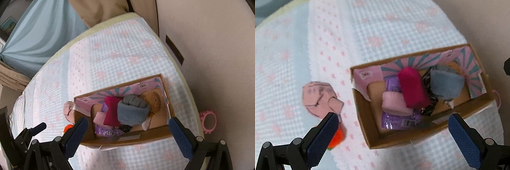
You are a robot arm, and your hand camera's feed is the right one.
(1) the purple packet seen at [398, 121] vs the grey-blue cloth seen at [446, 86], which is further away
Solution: purple packet
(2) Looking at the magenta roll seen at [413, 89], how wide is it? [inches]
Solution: 2.1
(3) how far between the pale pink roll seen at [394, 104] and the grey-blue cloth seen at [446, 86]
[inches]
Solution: 4.9
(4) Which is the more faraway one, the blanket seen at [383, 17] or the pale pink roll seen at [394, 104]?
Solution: blanket
